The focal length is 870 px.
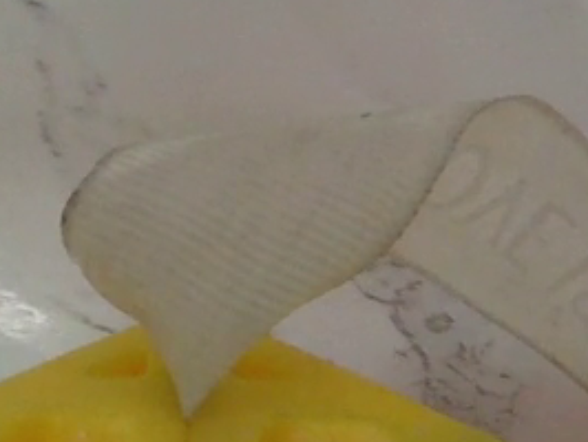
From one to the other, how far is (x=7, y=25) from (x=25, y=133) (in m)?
0.014

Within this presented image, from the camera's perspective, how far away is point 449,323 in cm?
14.6

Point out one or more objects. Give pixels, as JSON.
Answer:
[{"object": "narrow cream-white woven ribbon", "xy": [250, 226]}]

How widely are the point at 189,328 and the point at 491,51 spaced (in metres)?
0.061

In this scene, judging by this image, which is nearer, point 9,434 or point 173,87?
point 9,434

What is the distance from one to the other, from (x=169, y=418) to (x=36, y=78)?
0.041 meters

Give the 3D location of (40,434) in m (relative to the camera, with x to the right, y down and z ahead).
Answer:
(-0.021, 0.018, 0.072)

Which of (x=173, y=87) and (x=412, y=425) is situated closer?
(x=412, y=425)

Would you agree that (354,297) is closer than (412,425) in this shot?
No

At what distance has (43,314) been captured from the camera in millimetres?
111

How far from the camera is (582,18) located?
11.9 cm

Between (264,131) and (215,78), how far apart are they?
1.1cm

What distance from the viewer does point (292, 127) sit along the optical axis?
0.110m

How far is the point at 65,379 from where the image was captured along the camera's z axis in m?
0.077

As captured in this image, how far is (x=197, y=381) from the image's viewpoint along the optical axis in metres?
0.075

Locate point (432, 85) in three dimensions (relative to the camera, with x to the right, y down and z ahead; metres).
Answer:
(0.018, -0.018, 0.115)

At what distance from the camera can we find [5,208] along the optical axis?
0.100m

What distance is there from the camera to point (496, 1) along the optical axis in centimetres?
11.1
